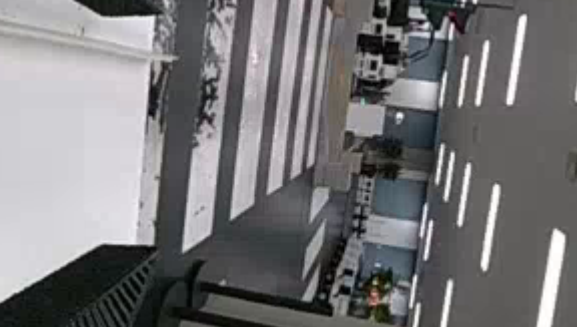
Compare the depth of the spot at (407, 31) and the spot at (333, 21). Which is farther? The spot at (407, 31)
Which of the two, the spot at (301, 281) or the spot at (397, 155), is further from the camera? The spot at (397, 155)
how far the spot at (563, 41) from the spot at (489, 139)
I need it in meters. 2.91 m
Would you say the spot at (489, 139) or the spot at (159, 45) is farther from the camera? The spot at (489, 139)
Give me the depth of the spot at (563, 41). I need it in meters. 4.20 m
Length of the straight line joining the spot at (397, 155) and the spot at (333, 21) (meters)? 8.84 m
